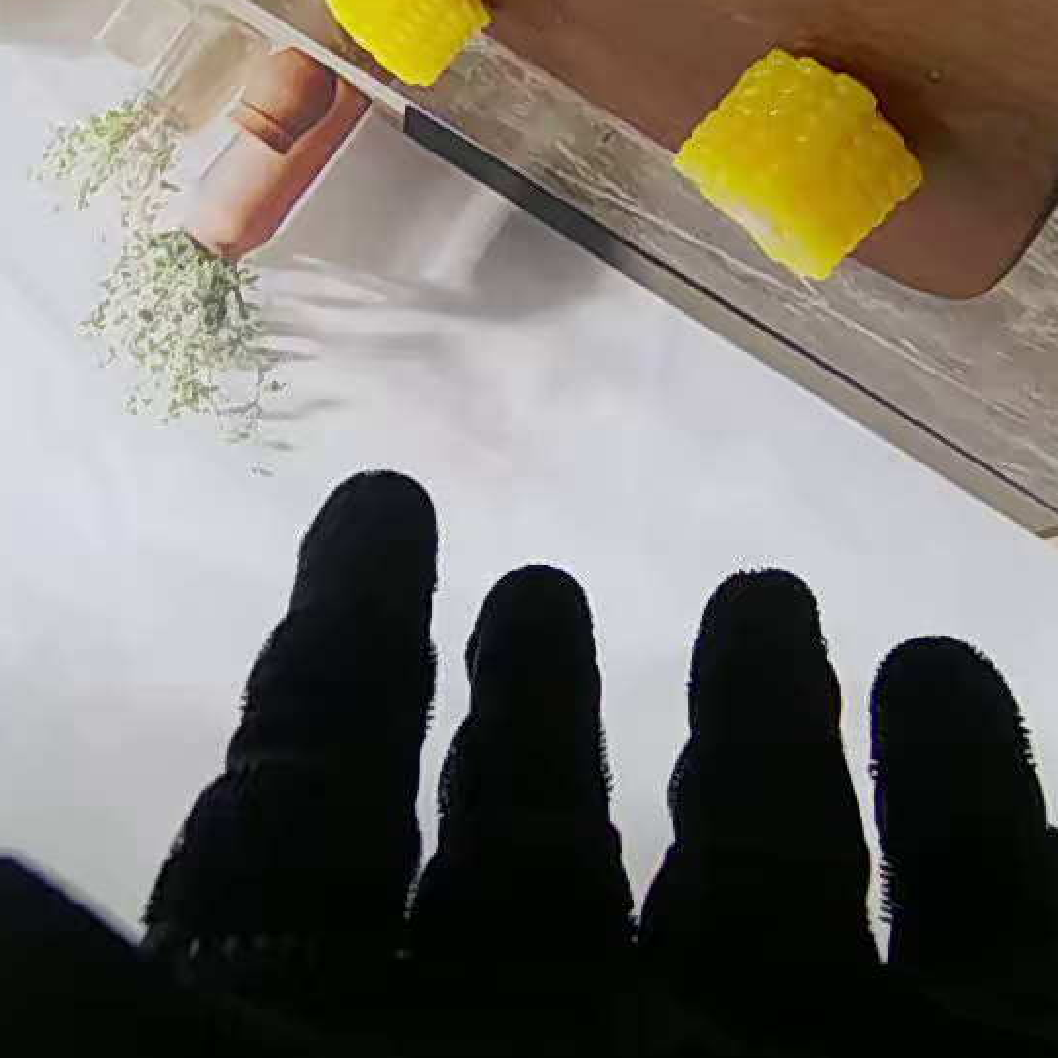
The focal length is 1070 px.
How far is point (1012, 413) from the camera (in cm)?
39.9
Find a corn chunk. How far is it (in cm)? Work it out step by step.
Position in the image: (802, 165)
Edge pixels: (729, 92), (876, 224)
Size in pixels = √((876 - 729)² + (224 - 92)²) = 198 px
Physical size ≈ 4.4 cm
Depth = focal length · physical size / size in pixels = 1070 · 4.4 / 198 = 23.8 cm
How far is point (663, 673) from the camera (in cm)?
60.1
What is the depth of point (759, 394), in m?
0.634
